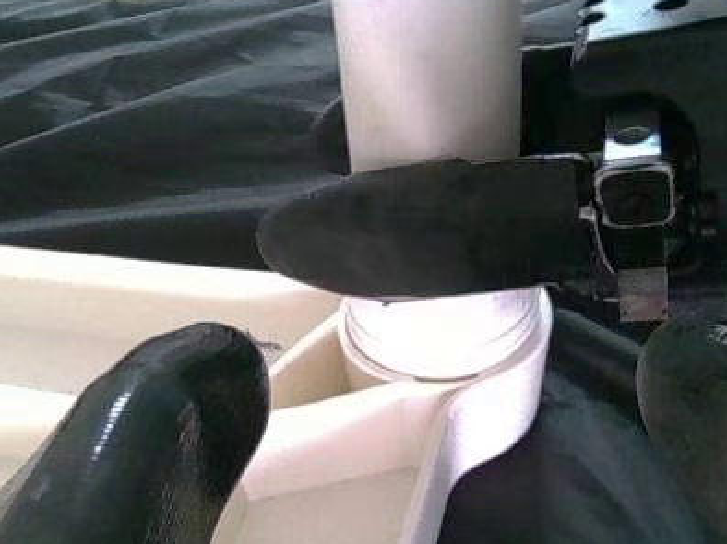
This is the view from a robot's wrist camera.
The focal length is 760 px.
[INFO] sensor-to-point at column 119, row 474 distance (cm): 6.3
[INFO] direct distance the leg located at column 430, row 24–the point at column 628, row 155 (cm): 4.5
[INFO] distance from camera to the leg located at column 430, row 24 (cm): 13.8
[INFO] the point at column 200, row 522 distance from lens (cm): 7.8
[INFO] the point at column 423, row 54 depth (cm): 14.0
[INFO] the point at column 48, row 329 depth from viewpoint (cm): 26.8
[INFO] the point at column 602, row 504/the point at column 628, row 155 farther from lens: point at column 602, row 504
